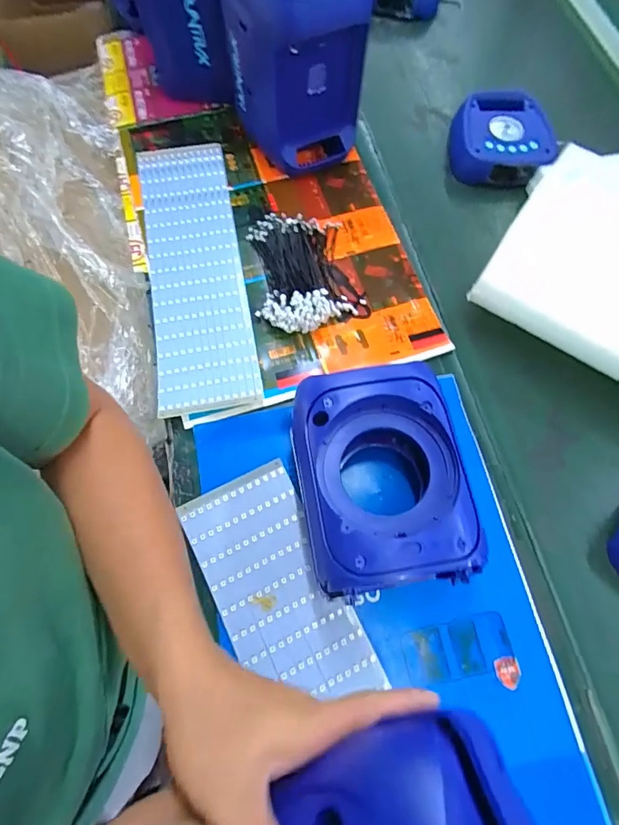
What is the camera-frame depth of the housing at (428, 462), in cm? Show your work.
Opposite edges: (365, 368), (407, 583)
Actual size parallel to the image plane ≈ 24.1 cm
Apparent size = sqrt((407 - 365)^2 + (583 - 368)^2) = 219 px
Focal length ≈ 440 px
Distance from the camera = focal length * actual size / apparent size = 440 * 24.1 / 219 = 48.4 cm
